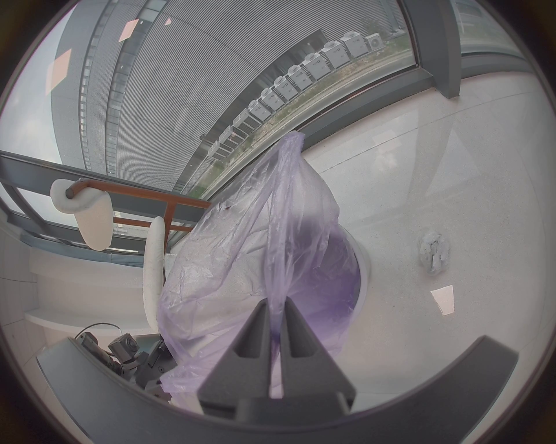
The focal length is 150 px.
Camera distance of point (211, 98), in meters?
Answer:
0.400 meters
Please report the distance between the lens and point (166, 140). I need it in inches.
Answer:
20.1 inches
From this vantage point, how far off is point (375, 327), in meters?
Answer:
0.322 meters
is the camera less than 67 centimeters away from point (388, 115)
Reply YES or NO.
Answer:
YES
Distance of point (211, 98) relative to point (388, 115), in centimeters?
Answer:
60.9 centimeters
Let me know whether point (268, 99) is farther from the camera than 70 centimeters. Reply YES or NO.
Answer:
NO
